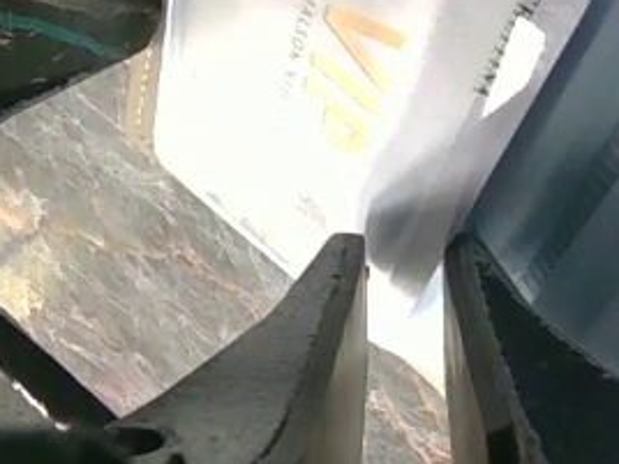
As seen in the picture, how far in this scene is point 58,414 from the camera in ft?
1.05

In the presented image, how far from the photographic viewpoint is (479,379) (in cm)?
9.1

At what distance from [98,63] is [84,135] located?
0.05m

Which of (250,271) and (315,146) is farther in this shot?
(250,271)

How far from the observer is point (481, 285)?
0.12 meters

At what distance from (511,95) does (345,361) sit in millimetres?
38

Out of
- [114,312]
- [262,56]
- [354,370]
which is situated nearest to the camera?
[354,370]

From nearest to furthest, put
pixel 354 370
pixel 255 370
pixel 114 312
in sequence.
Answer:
pixel 255 370 → pixel 354 370 → pixel 114 312

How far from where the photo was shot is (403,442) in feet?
0.65

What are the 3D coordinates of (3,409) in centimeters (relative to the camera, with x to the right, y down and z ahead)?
(-10.0, 5.8, 34.8)

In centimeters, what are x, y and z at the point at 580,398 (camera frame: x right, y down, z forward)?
(2.3, 1.4, 8.5)

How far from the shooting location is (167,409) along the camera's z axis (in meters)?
0.09

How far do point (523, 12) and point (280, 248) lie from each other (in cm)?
7.4

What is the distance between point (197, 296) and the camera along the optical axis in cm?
21.9

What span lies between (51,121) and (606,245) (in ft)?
0.44

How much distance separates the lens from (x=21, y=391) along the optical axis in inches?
12.81

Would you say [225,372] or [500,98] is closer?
[225,372]

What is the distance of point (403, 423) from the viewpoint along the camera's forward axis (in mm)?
194

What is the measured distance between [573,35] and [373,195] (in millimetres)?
45

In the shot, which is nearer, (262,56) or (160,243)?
(262,56)

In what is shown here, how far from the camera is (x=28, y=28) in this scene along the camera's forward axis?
0.14 meters

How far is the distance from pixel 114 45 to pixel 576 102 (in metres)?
0.08

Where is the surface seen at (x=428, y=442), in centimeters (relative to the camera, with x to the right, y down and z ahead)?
(2.3, 4.0, 19.2)
